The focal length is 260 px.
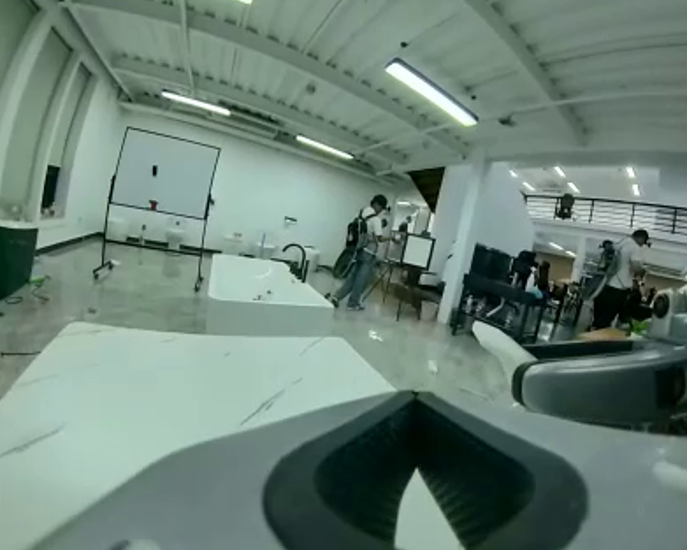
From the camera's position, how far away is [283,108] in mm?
4199

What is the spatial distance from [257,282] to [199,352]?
2288mm

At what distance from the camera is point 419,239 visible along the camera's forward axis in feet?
11.564

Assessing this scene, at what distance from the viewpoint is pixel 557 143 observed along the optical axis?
2368 millimetres

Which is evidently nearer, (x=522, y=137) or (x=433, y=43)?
(x=433, y=43)

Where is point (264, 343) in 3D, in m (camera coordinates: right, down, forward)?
(-0.209, 0.177, 0.697)

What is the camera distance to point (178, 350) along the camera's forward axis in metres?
0.564

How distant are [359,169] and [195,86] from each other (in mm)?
3255

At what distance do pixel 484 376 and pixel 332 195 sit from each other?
4332 mm

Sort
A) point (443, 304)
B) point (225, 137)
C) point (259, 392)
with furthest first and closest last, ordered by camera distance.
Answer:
1. point (225, 137)
2. point (443, 304)
3. point (259, 392)

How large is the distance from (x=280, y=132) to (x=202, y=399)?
5516mm

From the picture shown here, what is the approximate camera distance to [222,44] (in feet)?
8.704

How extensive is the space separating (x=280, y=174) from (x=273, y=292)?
3.381 meters

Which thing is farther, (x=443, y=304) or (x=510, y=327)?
(x=443, y=304)

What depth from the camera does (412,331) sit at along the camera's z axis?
332.2 centimetres

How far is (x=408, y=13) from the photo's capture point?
1575 millimetres

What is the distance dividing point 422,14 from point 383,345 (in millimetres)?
3147

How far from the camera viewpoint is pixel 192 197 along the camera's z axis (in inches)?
127.07

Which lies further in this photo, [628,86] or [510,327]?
[510,327]

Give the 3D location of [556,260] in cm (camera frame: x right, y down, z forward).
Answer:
(459.8, -26.7, 458.1)

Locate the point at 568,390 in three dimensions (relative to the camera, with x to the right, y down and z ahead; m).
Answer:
(0.104, 0.059, 0.093)

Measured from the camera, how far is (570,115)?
1.877 metres

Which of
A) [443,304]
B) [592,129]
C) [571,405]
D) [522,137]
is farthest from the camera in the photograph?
[443,304]
